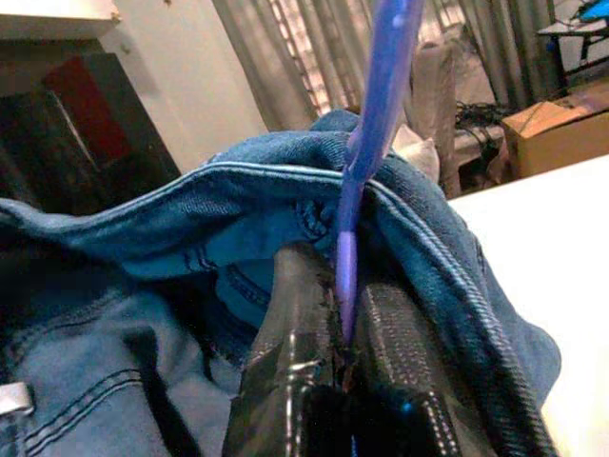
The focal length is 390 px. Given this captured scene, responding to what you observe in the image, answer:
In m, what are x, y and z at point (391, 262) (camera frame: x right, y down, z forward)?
(0.018, 0.008, 0.080)

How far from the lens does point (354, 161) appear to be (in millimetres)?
70

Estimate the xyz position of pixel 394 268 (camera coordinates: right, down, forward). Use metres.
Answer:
(0.019, 0.009, 0.079)

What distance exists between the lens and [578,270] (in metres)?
0.369

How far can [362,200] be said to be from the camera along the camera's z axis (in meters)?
0.081

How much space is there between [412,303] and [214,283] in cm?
10.0

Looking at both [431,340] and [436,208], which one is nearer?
[431,340]

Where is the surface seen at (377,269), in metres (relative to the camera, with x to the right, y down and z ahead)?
(0.015, 0.009, 0.078)

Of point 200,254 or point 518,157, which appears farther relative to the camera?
point 518,157

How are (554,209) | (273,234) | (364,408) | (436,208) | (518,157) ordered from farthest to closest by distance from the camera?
(518,157) > (554,209) > (273,234) > (436,208) > (364,408)

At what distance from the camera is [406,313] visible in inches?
2.63

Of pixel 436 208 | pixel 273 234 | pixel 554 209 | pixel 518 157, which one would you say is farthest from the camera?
pixel 518 157

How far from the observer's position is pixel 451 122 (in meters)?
1.083

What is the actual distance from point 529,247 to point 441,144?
712 millimetres

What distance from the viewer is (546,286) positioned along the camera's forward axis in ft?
1.209

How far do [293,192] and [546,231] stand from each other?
449mm

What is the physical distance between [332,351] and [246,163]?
0.190ft

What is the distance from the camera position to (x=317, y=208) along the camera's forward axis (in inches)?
3.87

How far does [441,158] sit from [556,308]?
0.811m

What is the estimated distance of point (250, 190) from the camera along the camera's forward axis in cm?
10.5

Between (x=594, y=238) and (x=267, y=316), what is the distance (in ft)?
1.482

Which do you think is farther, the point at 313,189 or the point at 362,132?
the point at 313,189

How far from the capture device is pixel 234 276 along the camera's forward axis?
14.2 cm
